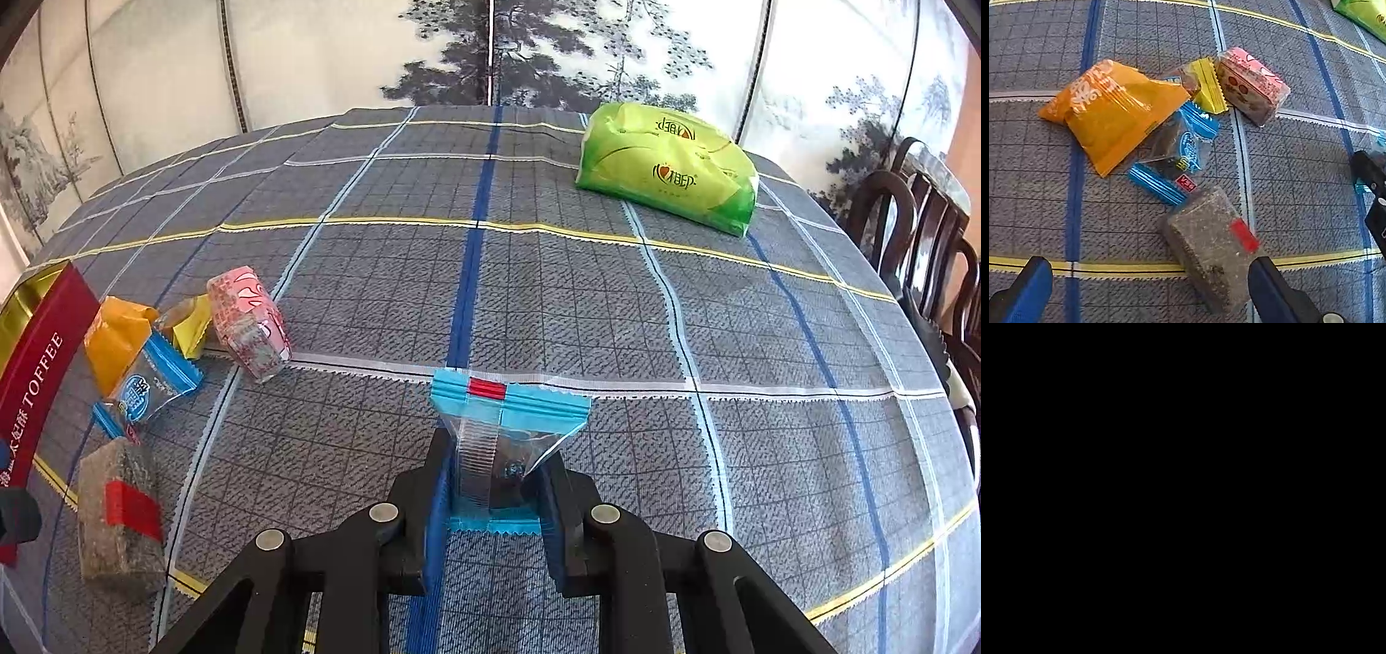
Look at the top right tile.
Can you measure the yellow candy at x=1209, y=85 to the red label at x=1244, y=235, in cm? 9.8
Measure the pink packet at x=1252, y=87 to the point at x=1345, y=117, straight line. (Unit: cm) 11.5
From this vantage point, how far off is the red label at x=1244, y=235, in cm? 14.7
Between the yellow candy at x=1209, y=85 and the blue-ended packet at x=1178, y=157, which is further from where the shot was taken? yellow candy
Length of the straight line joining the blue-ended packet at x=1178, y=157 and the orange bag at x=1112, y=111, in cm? 4.2
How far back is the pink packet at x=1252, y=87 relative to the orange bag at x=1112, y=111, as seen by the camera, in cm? 2.8
